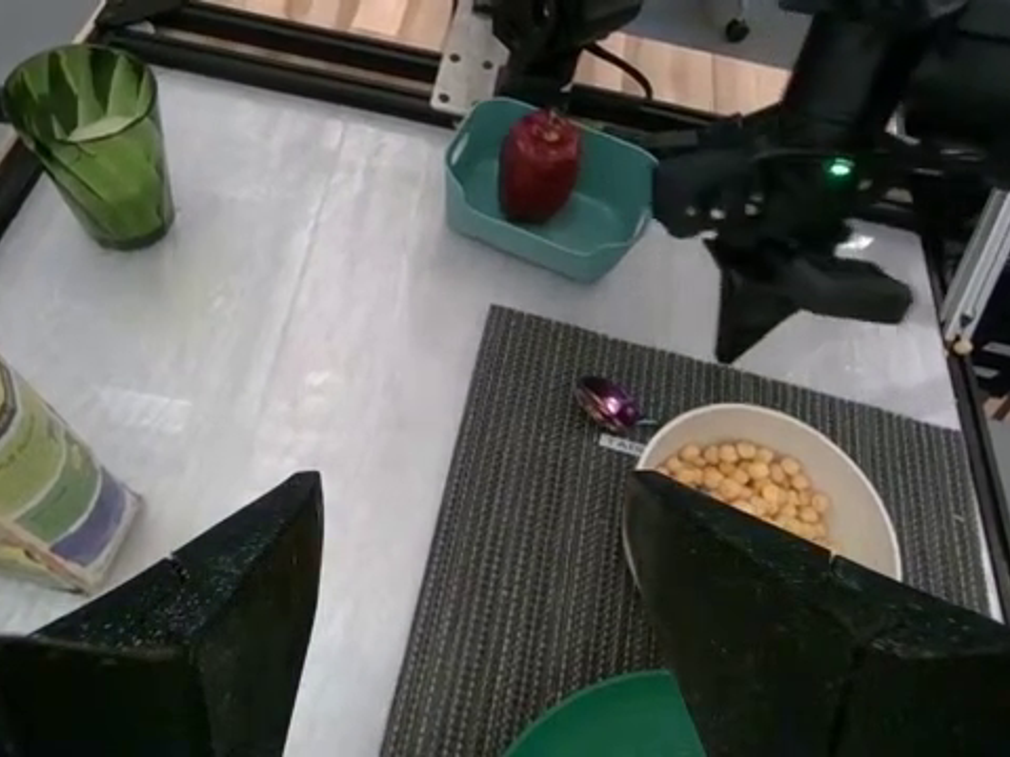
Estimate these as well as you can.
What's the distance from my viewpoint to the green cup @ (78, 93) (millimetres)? 440
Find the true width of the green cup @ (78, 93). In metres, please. 0.080
